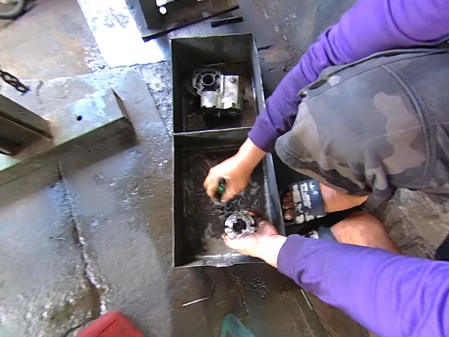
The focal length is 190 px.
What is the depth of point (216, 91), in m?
0.60
